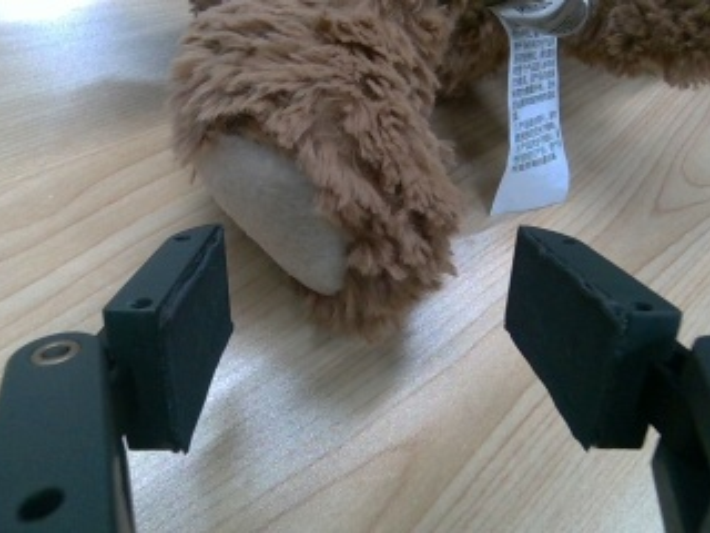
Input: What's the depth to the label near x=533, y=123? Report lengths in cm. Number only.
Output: 16.8
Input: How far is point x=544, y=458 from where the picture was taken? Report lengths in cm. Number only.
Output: 13.2
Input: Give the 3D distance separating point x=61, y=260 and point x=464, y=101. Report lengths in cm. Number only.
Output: 17.1
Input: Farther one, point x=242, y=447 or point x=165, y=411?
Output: point x=242, y=447
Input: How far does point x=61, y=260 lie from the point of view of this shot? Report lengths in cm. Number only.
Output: 14.2
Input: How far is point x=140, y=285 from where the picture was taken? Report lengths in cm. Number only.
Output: 7.8
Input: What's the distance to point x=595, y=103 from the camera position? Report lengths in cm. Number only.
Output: 23.0
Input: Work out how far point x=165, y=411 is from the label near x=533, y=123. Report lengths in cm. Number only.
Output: 15.0
